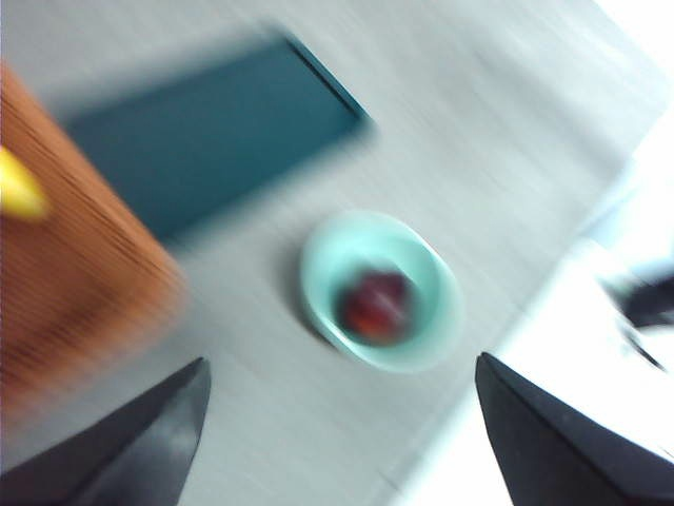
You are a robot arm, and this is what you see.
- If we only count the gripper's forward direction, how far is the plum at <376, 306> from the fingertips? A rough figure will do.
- Around 22cm forward.
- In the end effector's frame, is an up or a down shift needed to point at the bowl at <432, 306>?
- Shift down.
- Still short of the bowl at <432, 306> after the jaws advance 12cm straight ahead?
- Yes.
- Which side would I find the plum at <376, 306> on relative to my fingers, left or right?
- Pretty sure it's right.
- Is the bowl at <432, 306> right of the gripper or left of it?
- Right, no doubt.
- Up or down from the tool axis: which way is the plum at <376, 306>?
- It's down.
